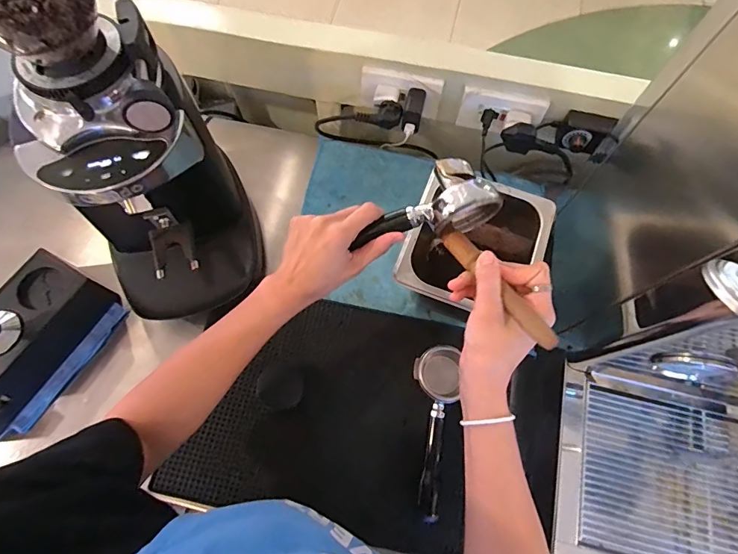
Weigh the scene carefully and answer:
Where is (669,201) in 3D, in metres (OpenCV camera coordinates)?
(0.435, -0.109, 0.604)

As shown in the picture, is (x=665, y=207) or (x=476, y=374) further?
(x=665, y=207)

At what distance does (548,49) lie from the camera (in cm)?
207.7

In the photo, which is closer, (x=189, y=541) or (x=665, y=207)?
(x=189, y=541)

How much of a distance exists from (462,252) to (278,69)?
0.46 meters

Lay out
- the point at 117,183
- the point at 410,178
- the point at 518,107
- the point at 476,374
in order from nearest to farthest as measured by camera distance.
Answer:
the point at 476,374
the point at 117,183
the point at 518,107
the point at 410,178

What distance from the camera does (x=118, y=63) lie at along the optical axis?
398mm

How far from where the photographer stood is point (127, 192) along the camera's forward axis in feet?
1.35

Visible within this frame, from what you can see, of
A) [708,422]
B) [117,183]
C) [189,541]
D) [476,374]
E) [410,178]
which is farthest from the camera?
[410,178]

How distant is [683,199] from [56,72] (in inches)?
30.08

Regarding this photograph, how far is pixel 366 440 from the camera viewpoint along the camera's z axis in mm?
555

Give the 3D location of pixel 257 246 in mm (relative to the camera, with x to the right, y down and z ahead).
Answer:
(-165, -45, 617)

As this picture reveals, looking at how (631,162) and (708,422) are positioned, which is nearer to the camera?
(708,422)

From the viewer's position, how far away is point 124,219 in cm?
54.0

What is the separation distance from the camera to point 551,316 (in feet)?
1.20

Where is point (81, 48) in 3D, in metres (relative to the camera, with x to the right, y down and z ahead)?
(-0.268, -0.213, 0.385)

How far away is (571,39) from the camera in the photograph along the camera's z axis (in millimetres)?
2037

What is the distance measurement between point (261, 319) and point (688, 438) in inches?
19.49

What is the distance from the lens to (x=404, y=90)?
615 millimetres

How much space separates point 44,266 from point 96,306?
0.268 ft

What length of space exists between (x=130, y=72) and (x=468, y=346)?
1.373 feet

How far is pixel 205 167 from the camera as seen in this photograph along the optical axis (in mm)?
551

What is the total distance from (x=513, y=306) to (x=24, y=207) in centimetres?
79.1
